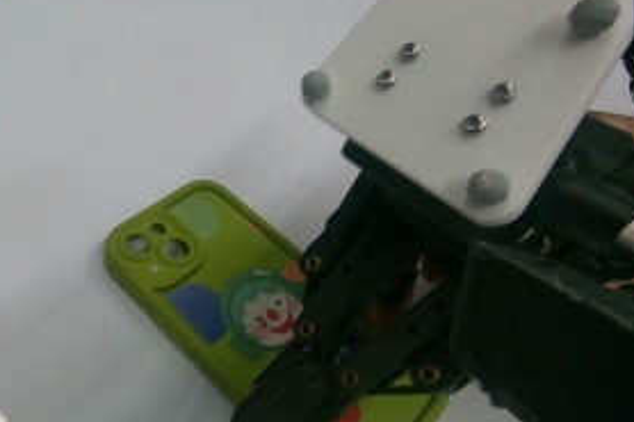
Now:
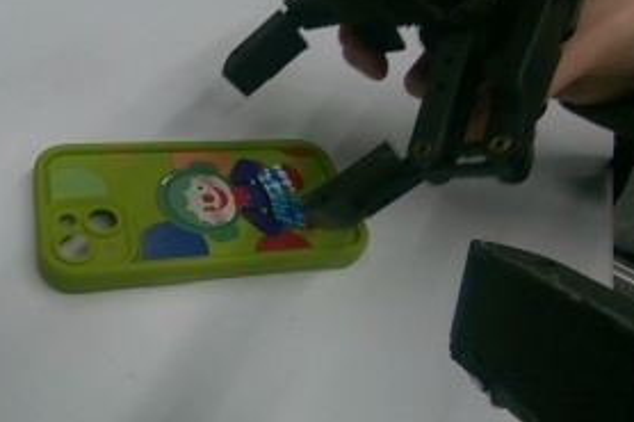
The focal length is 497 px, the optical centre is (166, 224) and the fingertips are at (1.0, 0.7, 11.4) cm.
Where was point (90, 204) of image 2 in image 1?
[185, 234]
